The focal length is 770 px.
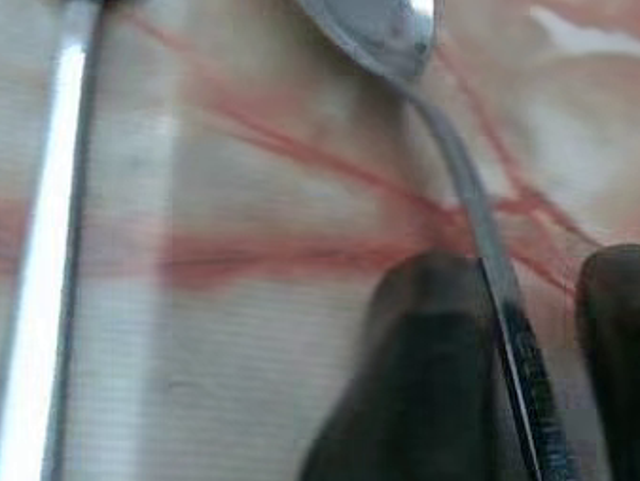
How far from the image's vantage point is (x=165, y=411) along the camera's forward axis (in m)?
0.089

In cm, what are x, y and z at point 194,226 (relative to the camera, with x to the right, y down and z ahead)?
(-1.6, -0.2, 10.1)

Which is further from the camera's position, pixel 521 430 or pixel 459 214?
pixel 459 214

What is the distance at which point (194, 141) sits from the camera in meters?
0.108

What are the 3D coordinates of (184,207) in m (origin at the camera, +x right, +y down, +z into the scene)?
(-0.017, -0.004, 0.102)

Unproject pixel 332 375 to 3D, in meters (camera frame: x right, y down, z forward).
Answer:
(0.002, 0.017, 0.096)

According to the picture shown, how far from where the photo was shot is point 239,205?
0.345ft

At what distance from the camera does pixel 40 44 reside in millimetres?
109

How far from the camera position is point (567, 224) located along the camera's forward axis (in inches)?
4.71

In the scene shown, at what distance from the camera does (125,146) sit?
10.4cm

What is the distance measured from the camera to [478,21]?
139 millimetres

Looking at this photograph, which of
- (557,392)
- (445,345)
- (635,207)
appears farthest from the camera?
(635,207)

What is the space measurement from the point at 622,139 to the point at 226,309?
8.2 centimetres

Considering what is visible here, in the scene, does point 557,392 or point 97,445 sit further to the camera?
point 557,392

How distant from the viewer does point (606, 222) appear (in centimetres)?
12.3

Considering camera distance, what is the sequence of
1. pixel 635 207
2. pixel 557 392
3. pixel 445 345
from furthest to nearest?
pixel 635 207 → pixel 557 392 → pixel 445 345

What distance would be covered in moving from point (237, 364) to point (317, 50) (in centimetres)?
5.4

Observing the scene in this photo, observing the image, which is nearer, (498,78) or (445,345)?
(445,345)

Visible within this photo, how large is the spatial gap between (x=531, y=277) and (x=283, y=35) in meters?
0.053

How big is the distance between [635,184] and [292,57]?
0.207 ft

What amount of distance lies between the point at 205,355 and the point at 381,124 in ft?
0.154

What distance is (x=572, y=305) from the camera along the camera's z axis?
110mm

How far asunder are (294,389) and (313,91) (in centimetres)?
4.7
